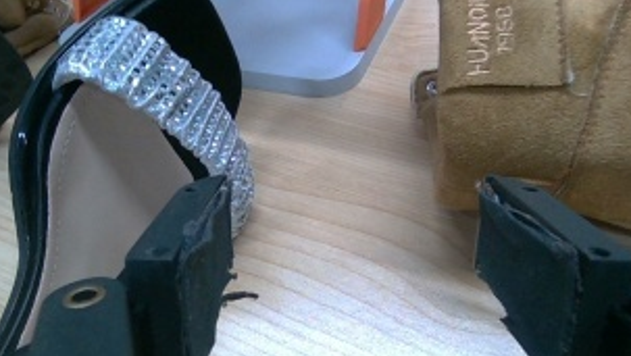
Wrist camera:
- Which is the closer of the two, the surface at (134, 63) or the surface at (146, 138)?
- The surface at (134, 63).
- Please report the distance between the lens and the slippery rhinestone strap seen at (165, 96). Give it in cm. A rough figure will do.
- ~15 centimeters.
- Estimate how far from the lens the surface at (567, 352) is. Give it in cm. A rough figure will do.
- ~7 centimeters.
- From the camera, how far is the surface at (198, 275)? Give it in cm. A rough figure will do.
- ~8 centimeters.
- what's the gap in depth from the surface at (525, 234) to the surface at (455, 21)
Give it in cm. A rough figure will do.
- ~6 centimeters.
